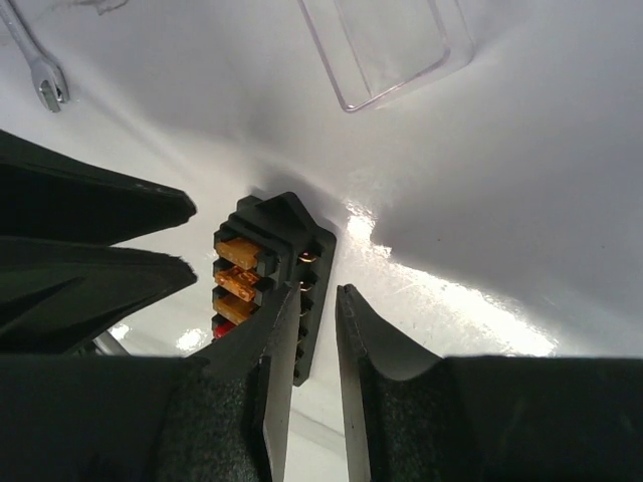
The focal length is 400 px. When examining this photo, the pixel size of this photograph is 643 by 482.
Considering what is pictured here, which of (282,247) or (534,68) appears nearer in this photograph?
(534,68)

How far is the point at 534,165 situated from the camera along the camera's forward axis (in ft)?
0.393

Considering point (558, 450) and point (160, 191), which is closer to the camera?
point (558, 450)

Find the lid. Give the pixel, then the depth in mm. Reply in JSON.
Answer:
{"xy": [386, 40], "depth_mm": 132}

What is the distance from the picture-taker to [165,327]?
29.9cm

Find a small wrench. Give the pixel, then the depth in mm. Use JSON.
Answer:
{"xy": [40, 70], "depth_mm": 258}

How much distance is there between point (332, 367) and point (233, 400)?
16.6cm

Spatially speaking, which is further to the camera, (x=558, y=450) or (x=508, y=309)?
(x=508, y=309)

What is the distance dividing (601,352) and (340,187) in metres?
0.109

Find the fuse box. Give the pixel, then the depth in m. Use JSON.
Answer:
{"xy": [263, 260], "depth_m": 0.154}

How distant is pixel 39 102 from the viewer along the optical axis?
11.19 inches

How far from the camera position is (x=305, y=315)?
0.600 feet

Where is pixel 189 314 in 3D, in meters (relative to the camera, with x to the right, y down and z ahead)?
(-0.093, 0.049, 0.271)

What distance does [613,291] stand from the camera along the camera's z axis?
0.393ft

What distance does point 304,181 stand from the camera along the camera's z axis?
6.80 inches

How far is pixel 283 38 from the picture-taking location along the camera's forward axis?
0.153m

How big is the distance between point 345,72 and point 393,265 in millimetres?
77

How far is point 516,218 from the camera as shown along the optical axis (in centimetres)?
12.8

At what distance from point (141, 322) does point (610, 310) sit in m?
0.314

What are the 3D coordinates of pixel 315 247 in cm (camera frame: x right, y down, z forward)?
(-0.4, 0.2, 17.1)
